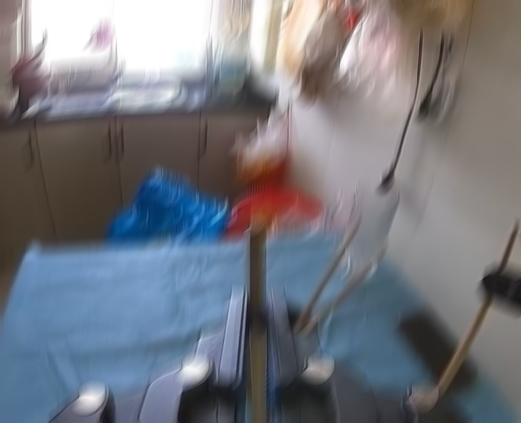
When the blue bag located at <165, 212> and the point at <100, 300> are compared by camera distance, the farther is the blue bag located at <165, 212>.
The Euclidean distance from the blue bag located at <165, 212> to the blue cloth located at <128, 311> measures 49cm.
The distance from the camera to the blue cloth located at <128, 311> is 46cm.
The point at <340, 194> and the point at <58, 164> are 116cm apart.
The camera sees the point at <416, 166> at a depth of 72cm.
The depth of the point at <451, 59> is 57cm.
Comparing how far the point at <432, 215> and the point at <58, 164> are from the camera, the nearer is the point at <432, 215>.
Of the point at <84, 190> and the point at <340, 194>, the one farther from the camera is the point at <84, 190>.
